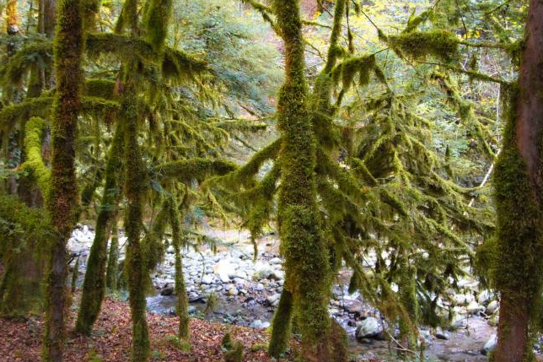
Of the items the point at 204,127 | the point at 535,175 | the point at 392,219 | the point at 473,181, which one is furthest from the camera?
the point at 473,181

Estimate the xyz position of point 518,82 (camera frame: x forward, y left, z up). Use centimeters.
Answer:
(381, -225, 90)

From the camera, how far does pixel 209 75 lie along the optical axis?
8.20 metres

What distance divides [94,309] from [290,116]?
571 centimetres

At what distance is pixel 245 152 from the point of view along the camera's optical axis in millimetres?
11672

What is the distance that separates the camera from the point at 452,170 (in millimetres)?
8527

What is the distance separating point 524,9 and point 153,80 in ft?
19.2

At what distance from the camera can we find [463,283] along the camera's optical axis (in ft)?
49.3

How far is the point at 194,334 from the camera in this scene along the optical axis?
906 cm

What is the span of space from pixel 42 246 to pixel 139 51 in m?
2.76

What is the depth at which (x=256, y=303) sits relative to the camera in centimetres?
1400

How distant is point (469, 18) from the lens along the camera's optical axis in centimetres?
761

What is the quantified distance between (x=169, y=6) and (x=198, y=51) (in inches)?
227

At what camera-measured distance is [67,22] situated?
435cm

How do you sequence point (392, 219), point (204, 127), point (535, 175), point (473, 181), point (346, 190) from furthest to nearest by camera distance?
point (473, 181) > point (204, 127) > point (392, 219) > point (346, 190) > point (535, 175)

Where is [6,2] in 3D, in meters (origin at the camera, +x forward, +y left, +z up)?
(9.06, 5.80, 3.88)

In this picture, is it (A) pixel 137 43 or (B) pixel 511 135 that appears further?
(A) pixel 137 43

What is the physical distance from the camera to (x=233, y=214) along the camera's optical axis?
10.5 m

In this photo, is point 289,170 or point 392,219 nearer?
point 289,170

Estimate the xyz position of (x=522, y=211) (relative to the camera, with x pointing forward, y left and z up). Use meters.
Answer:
(3.76, -2.28, -0.28)

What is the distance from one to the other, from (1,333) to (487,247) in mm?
8351

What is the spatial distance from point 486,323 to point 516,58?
10.1 meters

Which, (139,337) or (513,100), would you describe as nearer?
(513,100)
